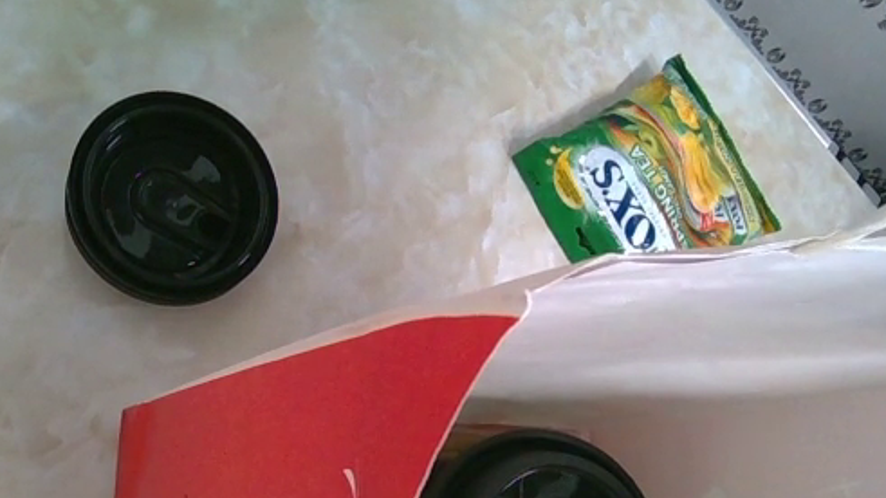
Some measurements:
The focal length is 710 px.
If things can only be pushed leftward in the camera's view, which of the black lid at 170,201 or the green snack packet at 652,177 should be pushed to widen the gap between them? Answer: the black lid
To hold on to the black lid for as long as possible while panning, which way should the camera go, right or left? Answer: left
